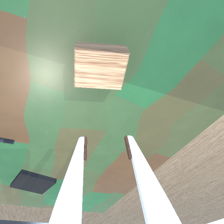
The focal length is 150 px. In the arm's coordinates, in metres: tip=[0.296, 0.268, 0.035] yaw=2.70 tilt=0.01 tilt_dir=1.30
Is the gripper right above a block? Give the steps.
Block: at (100, 65)
Where the gripper would land: (100, 86)
Offset right in the image ≈ -0.003 m
Offset up in the image ≈ 0.041 m
Image right, in the arm's axes = (cos(yaw), sin(yaw)) = (cos(2.70), sin(2.70)) = (-0.904, 0.427)
Image up, in the arm's axes = (-sin(yaw), cos(yaw)) = (-0.427, -0.904)
Move = offset right * image right + offset up * image up = -0.003 * (-0.904, 0.427) + 0.041 * (-0.427, -0.904) = (-0.015, -0.038) m
Goal = tip + move = (0.296, 0.268) + (-0.015, -0.038) = (0.281, 0.230) m
Distance to move = sqrt((-0.015)^2 + (-0.038)^2) = 0.041 m
Lined up (within 0.02 m)? 0.041 >= 0.02, so no
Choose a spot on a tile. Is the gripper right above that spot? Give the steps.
Tile: at (32, 182)
Where the gripper would land: (100, 86)
Offset right in the image ≈ -0.156 m
Offset up in the image ≈ -0.252 m
Image right, in the arm's axes = (cos(yaw), sin(yaw)) = (cos(2.70), sin(2.70)) = (-0.904, 0.427)
Image up, in the arm's axes = (-sin(yaw), cos(yaw)) = (-0.427, -0.904)
Move = offset right * image right + offset up * image up = -0.156 * (-0.904, 0.427) + (-0.252) * (-0.427, -0.904) = (0.249, 0.161) m
Goal = tip + move = (0.296, 0.268) + (0.249, 0.161) = (0.545, 0.429) m
Distance to move = sqrt(0.249^2 + 0.161^2) = 0.297 m
Lined up (within 0.02 m)? 0.297 >= 0.02, so no
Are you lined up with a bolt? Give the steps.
Bolt: at (2, 139)
Where the gripper would land: (100, 86)
Offset right in the image ≈ -0.164 m
Offset up in the image ≈ -0.093 m
Image right, in the arm's axes = (cos(yaw), sin(yaw)) = (cos(2.70), sin(2.70)) = (-0.904, 0.427)
Image up, in the arm's axes = (-sin(yaw), cos(yaw)) = (-0.427, -0.904)
Move = offset right * image right + offset up * image up = -0.164 * (-0.904, 0.427) + (-0.093) * (-0.427, -0.904) = (0.188, 0.014) m
Goal = tip + move = (0.296, 0.268) + (0.188, 0.014) = (0.484, 0.282) m
Distance to move = sqrt(0.188^2 + 0.014^2) = 0.189 m
Lined up (within 0.02 m)? 0.189 >= 0.02, so no
